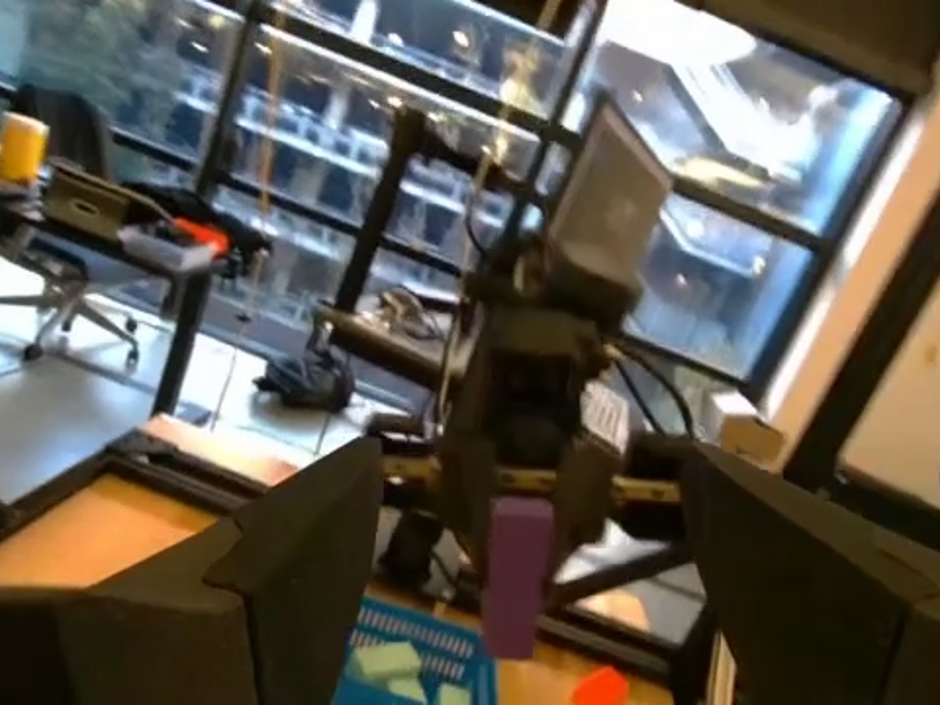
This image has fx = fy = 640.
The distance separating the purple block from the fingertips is 18.1 cm.
